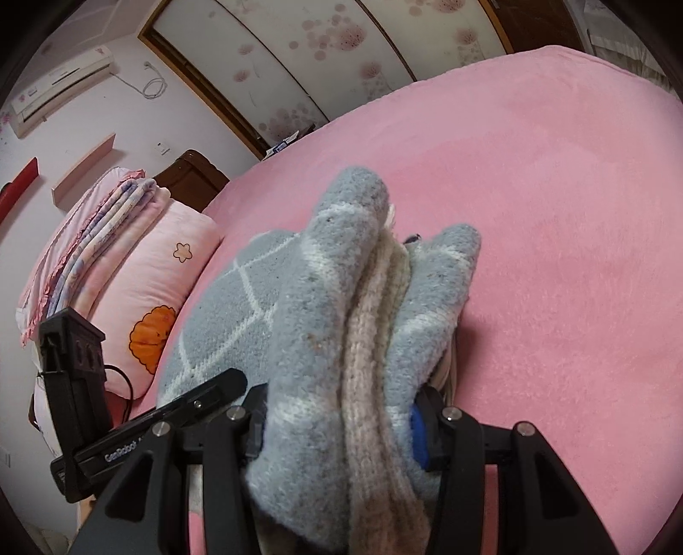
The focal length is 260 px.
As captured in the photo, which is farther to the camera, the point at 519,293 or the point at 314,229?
the point at 519,293

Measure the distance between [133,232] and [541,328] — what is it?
849 mm

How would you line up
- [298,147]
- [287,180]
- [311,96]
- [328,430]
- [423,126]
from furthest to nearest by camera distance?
[311,96]
[298,147]
[287,180]
[423,126]
[328,430]

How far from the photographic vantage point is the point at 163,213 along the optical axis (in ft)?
2.069

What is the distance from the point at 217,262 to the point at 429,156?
0.607m

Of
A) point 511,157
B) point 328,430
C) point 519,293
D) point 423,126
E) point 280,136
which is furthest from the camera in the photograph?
point 280,136

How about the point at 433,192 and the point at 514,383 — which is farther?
the point at 433,192

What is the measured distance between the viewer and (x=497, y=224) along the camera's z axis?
0.741ft

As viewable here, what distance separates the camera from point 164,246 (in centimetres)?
60.6

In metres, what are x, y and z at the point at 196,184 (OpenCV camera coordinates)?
(-0.881, -0.661, 1.293)

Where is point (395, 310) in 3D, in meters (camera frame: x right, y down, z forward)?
(0.022, 0.007, 0.106)

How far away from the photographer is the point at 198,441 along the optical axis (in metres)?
0.067

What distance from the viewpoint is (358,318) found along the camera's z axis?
0.094 meters

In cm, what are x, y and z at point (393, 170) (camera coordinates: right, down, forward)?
(8.8, -21.7, 41.6)

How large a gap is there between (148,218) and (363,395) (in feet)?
2.615

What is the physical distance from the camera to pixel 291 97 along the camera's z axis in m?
1.485

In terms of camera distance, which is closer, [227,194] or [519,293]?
[519,293]

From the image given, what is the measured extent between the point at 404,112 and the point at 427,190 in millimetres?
470

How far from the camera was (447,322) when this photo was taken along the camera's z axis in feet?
0.327

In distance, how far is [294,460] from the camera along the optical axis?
61 mm

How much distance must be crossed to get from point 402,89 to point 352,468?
118.1 centimetres

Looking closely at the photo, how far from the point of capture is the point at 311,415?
0.070 meters
